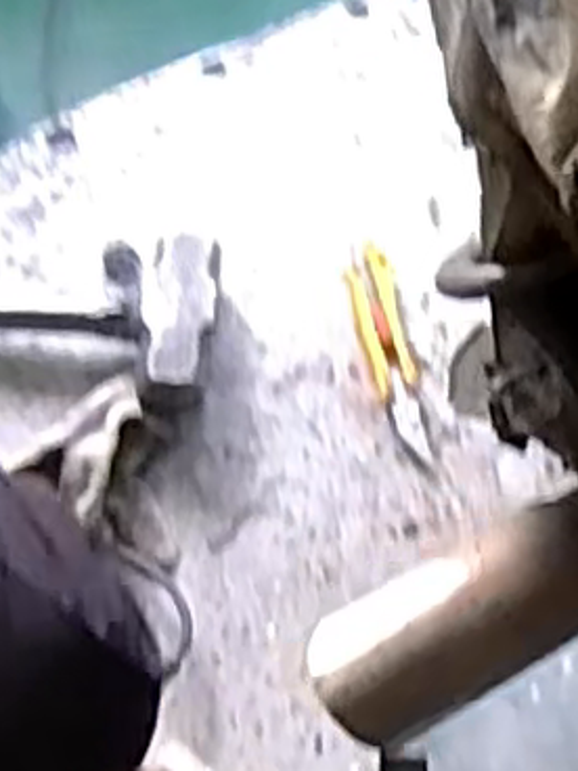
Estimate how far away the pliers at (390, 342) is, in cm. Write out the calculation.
Opposite edges: (367, 240), (428, 470)
Real size parallel to the image plane ~ 17.2 cm
Size in pixels = sqrt((428 - 367)**2 + (470 - 240)**2) = 238 px
Focal length ~ 1350 px
Depth = focal length * real size / size in pixels = 1350 * 17.2 / 238 = 97.6 cm
